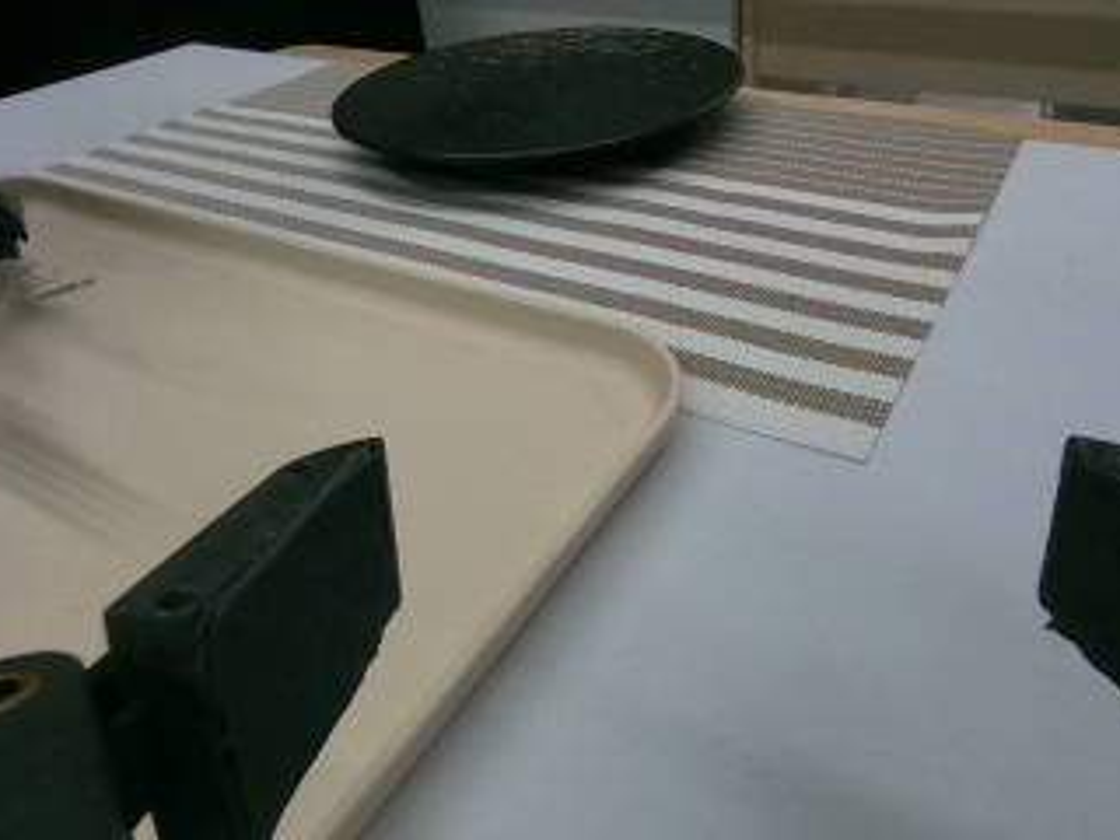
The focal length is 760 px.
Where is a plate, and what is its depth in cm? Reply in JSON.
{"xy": [533, 85], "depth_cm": 42.3}
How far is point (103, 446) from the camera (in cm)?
21.4
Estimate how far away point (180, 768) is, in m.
0.061
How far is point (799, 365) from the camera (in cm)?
22.7
